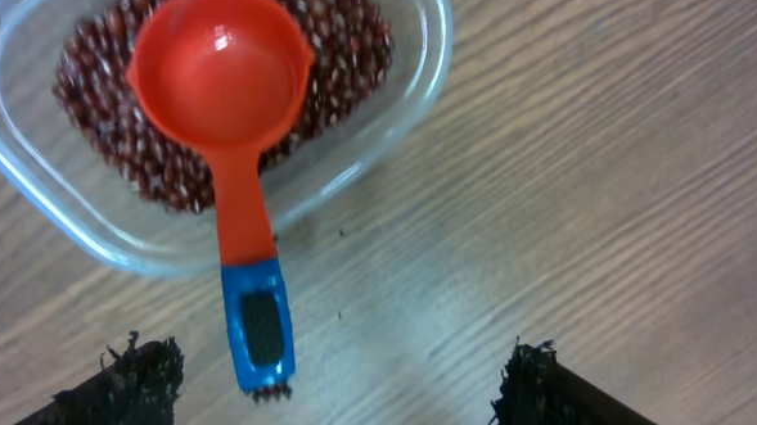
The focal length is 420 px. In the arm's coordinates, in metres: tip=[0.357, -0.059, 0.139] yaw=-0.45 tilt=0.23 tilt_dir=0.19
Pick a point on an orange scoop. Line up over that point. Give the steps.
Orange scoop: pixel (224, 55)
Going straight down, the gripper lands at: (301, 200)
Error right in the image ≈ -0.033 m
Error up in the image ≈ 0.073 m
Image right, in the arm's axes = (cos(yaw), sin(yaw)) = (cos(-0.45), sin(-0.45)) = (0.900, -0.435)
Image up, in the arm's axes = (-sin(yaw), cos(yaw)) = (0.435, 0.900)
Move = error right · image right + error up · image up = -0.033 · (0.900, -0.435) + 0.073 · (0.435, 0.900) = (0.002, 0.080) m
Target = tip + move = (0.357, -0.059) + (0.002, 0.080) = (0.359, 0.021) m
Distance to move = √(0.002² + 0.080²) = 0.080 m
Lined up before moving (within 0.02 m)? 0.080 ≥ 0.02, so no
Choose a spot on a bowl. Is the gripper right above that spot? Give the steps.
Bowl: pixel (37, 19)
Going straight down, the gripper lands at: (301, 200)
Error right in the image ≈ -0.118 m
Error up in the image ≈ 0.090 m
Image right, in the arm's axes = (cos(yaw), sin(yaw)) = (cos(-0.45), sin(-0.45)) = (0.900, -0.435)
Image up, in the arm's axes = (-sin(yaw), cos(yaw)) = (0.435, 0.900)
Move = error right · image right + error up · image up = -0.118 · (0.900, -0.435) + 0.090 · (0.435, 0.900) = (-0.067, 0.132) m
Target = tip + move = (0.357, -0.059) + (-0.067, 0.132) = (0.290, 0.073) m
Distance to move = √((-0.067)² + 0.132²) = 0.148 m
Lined up (within 0.02 m)? 0.148 ≥ 0.02, so no
